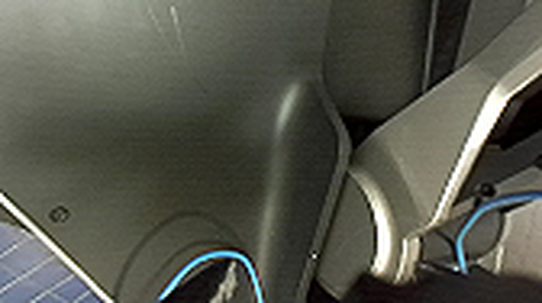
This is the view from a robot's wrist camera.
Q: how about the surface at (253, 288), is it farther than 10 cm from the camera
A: yes
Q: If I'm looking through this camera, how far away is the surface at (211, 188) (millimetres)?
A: 213 mm
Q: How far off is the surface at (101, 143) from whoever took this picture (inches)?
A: 6.6 in
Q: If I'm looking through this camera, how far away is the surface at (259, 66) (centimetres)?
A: 20.6 cm
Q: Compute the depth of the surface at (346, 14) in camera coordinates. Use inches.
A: 10.7 in
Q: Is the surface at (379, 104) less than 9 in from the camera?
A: no
